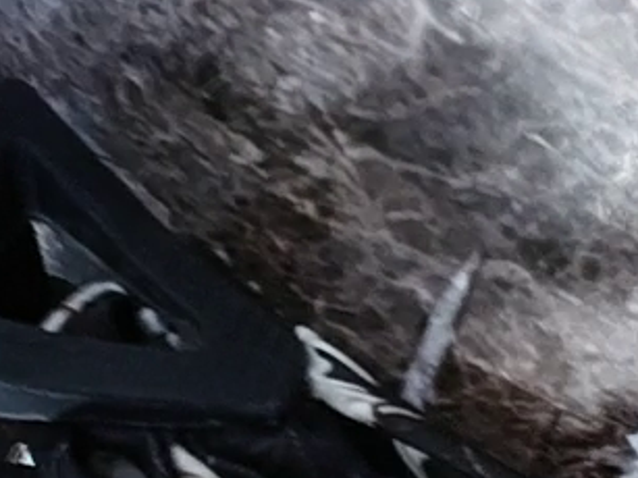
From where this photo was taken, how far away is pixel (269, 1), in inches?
3.6
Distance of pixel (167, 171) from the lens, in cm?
12.5
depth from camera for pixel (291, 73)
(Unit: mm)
93
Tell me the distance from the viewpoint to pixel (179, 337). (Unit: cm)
10.7
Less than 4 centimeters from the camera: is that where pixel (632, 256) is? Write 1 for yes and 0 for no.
0
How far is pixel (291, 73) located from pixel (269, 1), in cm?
1.0
